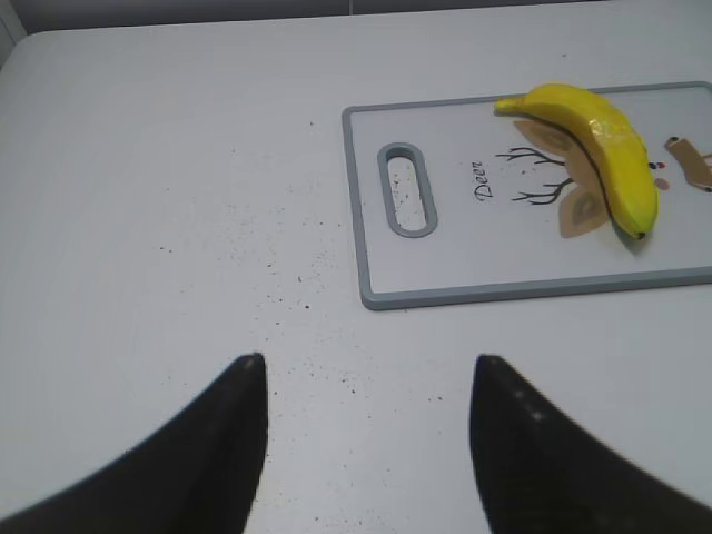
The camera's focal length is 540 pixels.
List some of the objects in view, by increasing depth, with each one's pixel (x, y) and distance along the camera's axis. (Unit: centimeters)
1. white cutting board: [485, 244]; 42.2 cm
2. yellow banana: [619, 155]; 43.1 cm

